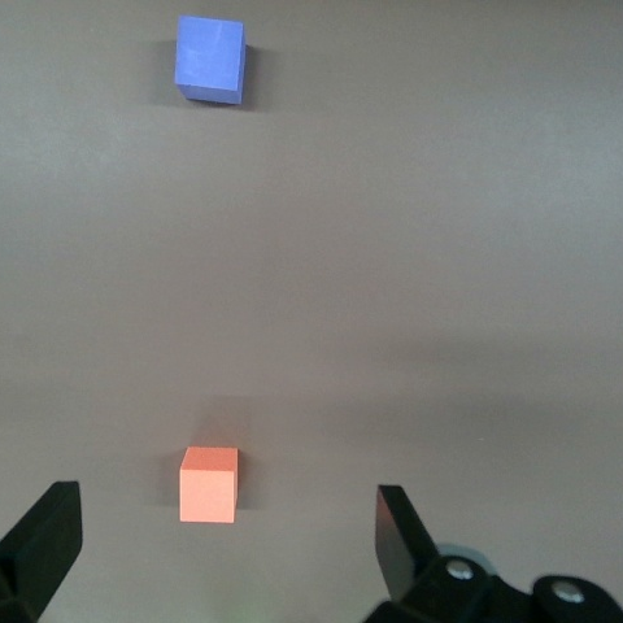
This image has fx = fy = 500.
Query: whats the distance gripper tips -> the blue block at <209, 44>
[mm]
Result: 432 millimeters
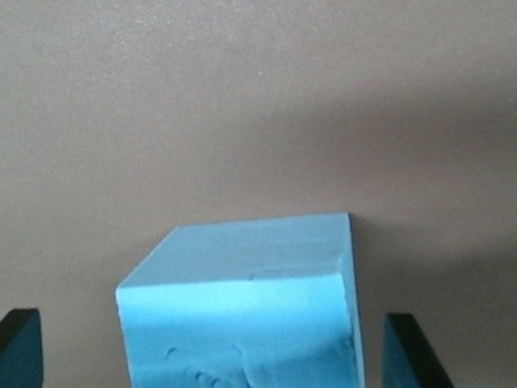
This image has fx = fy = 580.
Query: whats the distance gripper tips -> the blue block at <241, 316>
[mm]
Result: 31 millimeters
